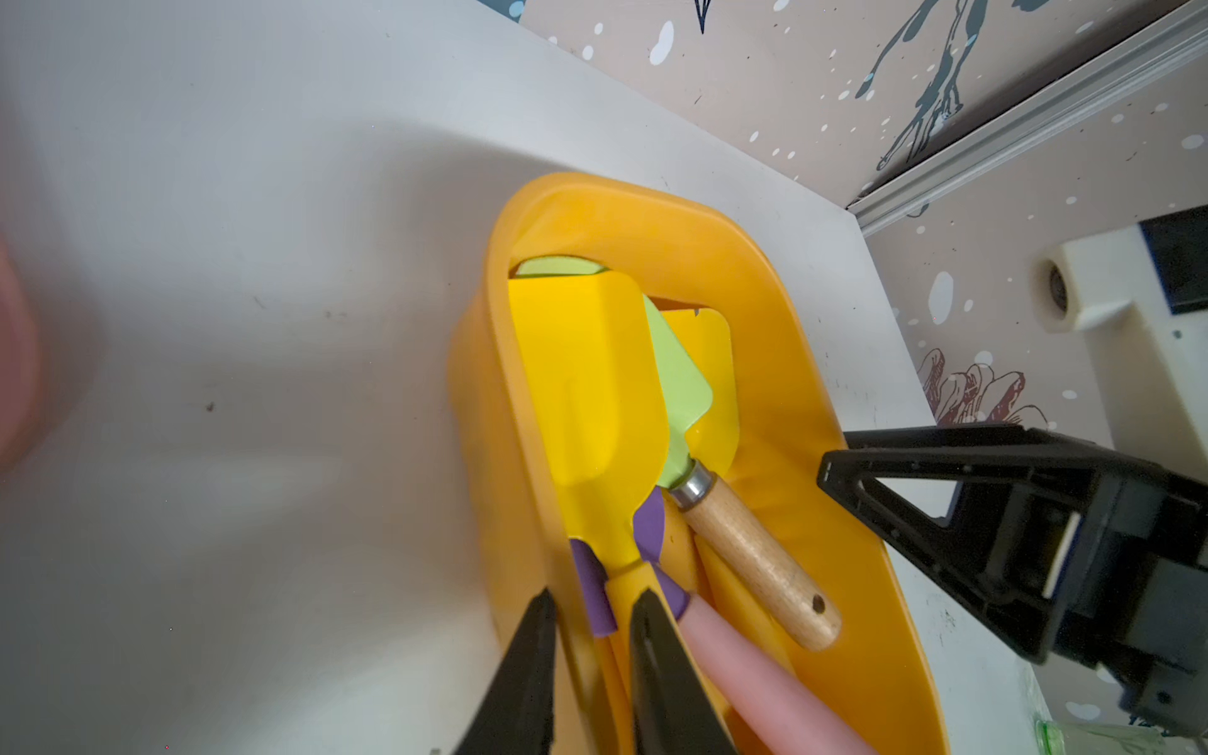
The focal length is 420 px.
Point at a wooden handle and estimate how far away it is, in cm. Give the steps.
Pixel: (719, 517)
Edge pixels: (746, 586), (785, 550)
Size in pixels = √((785 - 746)² + (586 - 550)²) = 53 px
Physical size ≈ 2.0 cm
Distance = focal length × physical size / size in pixels = 420 × 2.0 / 53 = 15.8 cm
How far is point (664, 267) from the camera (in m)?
0.185
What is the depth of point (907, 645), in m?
0.152
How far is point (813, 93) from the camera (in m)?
0.433
